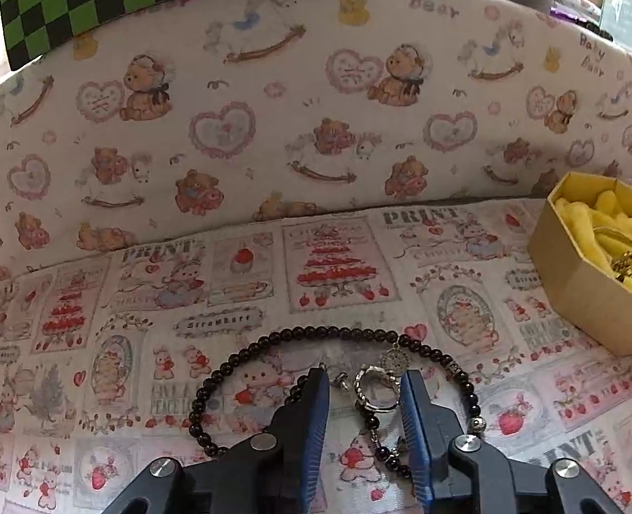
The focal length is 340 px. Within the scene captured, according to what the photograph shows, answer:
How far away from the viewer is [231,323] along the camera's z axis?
0.153 metres

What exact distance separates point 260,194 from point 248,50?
3.50 inches

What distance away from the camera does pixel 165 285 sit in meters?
0.178

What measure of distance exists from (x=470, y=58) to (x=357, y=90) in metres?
0.068

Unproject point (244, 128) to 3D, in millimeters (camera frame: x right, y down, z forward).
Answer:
(-40, -69, 169)

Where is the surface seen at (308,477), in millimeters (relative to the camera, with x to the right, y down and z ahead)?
(-3, 50, 66)

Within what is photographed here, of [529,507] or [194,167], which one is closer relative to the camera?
[529,507]

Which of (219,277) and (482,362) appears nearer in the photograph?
(482,362)

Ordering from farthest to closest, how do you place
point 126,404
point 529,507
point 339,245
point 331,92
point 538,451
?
point 339,245 → point 331,92 → point 126,404 → point 538,451 → point 529,507

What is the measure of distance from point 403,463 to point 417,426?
0.128ft

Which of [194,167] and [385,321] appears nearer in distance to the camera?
[385,321]

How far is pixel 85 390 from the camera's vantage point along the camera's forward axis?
130 millimetres

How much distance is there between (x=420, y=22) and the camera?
0.136 metres

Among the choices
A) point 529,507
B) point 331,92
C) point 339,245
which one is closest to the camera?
point 529,507

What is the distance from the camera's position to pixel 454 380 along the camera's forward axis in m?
0.124

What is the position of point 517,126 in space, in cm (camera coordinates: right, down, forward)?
(13.1, -9.3, 18.5)

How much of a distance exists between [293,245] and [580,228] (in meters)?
0.157

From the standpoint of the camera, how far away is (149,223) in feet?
0.651

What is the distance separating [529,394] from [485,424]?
0.027m

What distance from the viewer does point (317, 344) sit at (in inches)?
5.68

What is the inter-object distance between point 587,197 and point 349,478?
0.234m

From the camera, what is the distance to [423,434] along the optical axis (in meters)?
0.074

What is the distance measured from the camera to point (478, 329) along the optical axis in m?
0.141
